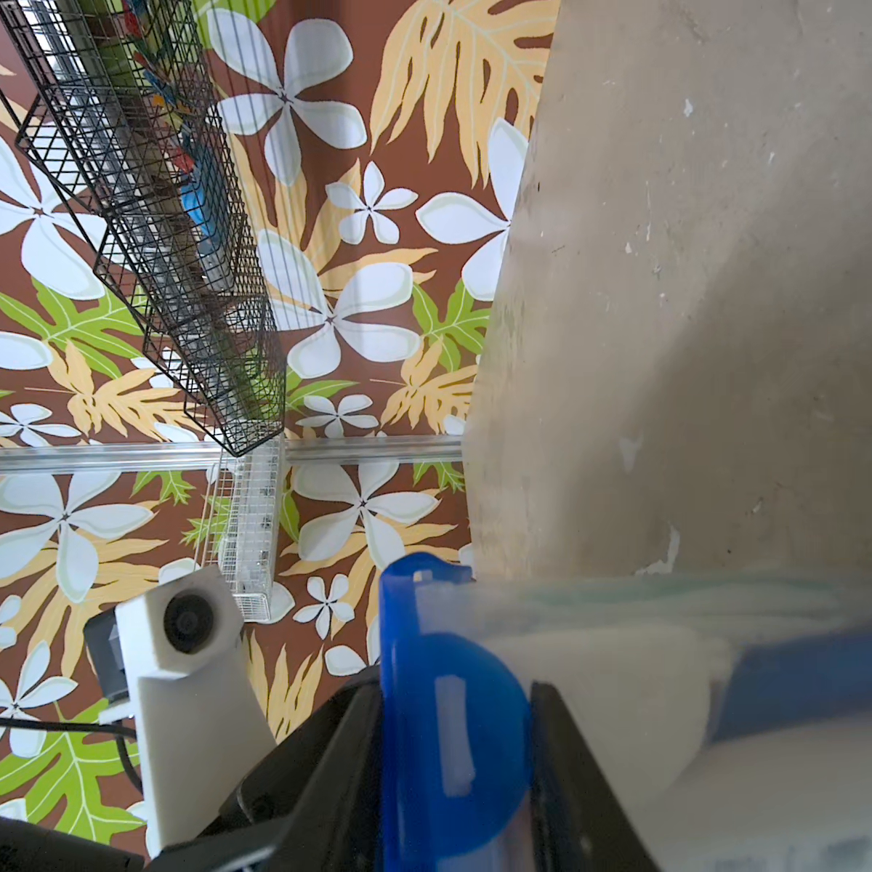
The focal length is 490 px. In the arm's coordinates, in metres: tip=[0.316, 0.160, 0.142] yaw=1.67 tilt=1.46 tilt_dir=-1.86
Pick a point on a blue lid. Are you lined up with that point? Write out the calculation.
Blue lid: pixel (437, 825)
Going straight down, the gripper lands at: (606, 703)
Offset right in the image ≈ 0.018 m, after correcting for the viewing angle (in raw pixels, the point is left of the landing spot)
Offset up in the image ≈ -0.006 m
Image right, in the arm's axes = (cos(yaw), sin(yaw)) = (cos(1.67), sin(1.67)) = (-0.099, 0.995)
Image up, in the arm's axes = (-sin(yaw), cos(yaw)) = (-0.995, -0.099)
Move = offset right × image right + offset up × image up = 0.018 × (-0.099, 0.995) + (-0.006) × (-0.995, -0.099) = (0.004, 0.019) m
New position = tip + move = (0.316, 0.160) + (0.004, 0.019) = (0.320, 0.179) m
Distance to move = √(0.004² + 0.019²) = 0.019 m
Lined up (within 0.02 m)? 0.019 < 0.02, so yes
